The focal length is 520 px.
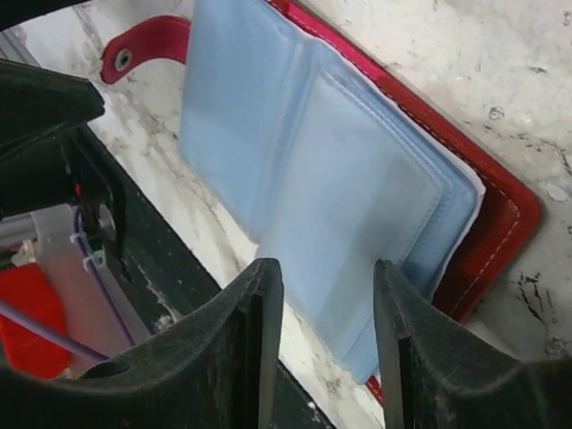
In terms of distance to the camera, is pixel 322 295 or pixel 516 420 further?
pixel 322 295

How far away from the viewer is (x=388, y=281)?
11.8 centimetres

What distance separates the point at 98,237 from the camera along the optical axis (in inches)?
18.39

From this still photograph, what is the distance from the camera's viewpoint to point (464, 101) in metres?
0.12

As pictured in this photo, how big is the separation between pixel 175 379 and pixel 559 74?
0.310ft

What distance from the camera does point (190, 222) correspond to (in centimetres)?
29.6

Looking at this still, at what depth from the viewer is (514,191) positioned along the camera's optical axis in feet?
0.38

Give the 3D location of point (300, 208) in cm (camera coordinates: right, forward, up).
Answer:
(0.5, 18.1, 0.2)

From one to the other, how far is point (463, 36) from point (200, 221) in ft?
0.63

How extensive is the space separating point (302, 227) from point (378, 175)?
0.152 feet

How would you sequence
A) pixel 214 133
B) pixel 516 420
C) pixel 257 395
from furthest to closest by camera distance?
pixel 214 133, pixel 257 395, pixel 516 420

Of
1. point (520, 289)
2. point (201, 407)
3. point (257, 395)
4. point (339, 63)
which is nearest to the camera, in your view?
point (201, 407)

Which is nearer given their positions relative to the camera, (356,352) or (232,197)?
(356,352)

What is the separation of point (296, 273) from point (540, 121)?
4.31 inches

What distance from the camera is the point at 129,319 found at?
1.538 ft

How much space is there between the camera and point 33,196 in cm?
43.3

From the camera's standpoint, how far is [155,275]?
37.6 centimetres

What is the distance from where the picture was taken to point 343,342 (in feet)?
0.60

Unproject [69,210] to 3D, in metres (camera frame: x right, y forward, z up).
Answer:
(-0.214, 0.540, 0.004)

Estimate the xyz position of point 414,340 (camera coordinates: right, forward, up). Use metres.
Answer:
(0.021, 0.084, -0.021)

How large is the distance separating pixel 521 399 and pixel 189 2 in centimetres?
22.7

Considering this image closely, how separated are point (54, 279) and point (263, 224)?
633 mm
